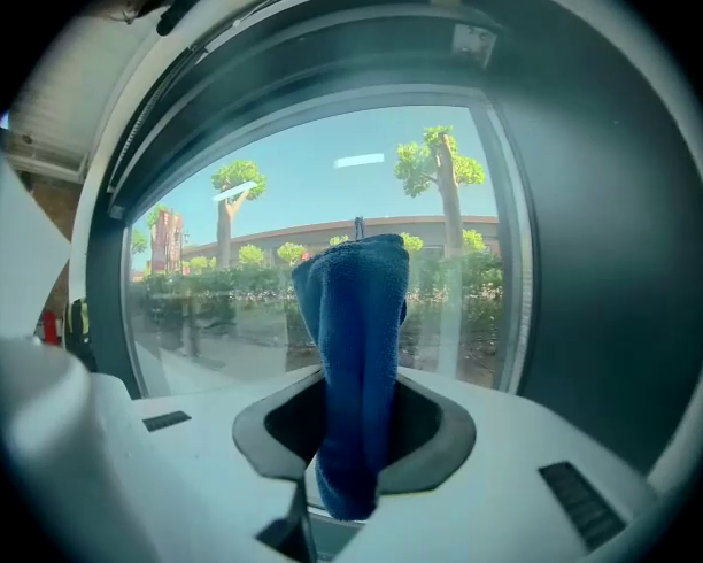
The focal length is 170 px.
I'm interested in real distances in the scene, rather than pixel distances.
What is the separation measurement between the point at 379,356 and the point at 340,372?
2.0 cm

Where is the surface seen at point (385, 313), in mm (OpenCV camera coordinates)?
(16, 15, 78)

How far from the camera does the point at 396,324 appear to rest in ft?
0.257

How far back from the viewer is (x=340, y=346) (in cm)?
7.7

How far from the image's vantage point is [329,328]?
80mm

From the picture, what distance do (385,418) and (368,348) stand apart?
0.121ft

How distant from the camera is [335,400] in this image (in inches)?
2.93

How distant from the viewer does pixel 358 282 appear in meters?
0.082

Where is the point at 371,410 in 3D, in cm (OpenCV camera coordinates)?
(0.9, 6.1, 7.0)

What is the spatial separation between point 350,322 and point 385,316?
16 mm

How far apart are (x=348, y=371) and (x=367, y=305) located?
0.106 ft

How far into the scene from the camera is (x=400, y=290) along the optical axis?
0.267 ft

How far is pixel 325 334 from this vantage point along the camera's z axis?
3.15 inches

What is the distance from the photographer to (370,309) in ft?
0.260
